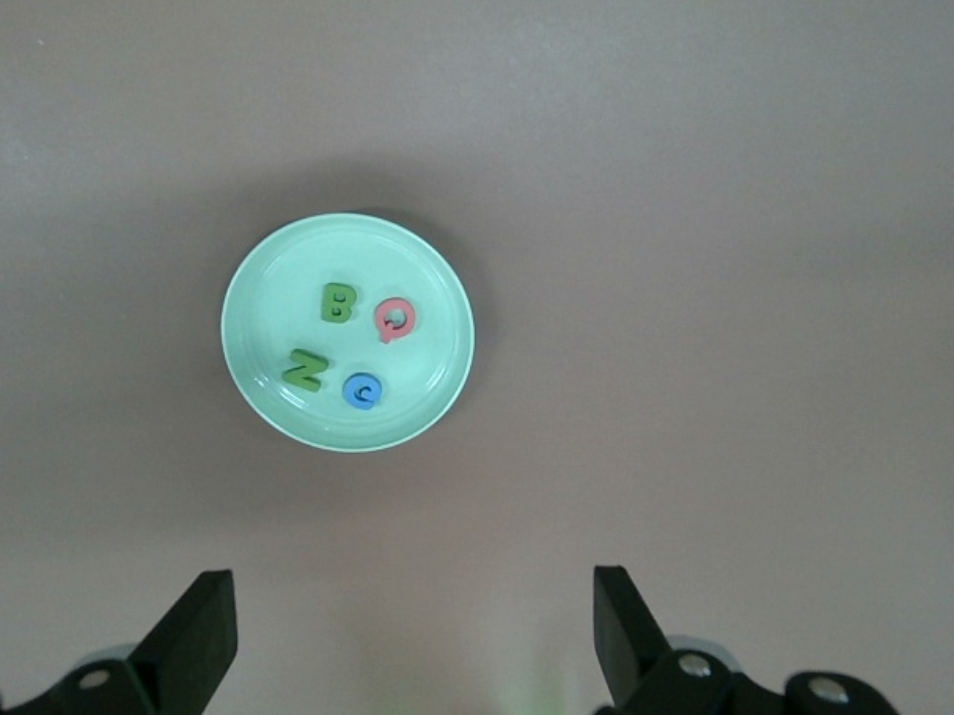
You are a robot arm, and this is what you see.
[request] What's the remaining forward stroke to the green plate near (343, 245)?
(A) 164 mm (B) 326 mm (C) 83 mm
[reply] (B) 326 mm
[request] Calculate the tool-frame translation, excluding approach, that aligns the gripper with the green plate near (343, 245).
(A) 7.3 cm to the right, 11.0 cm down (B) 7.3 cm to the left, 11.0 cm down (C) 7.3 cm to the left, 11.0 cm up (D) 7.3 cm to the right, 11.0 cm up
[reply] (C) 7.3 cm to the left, 11.0 cm up
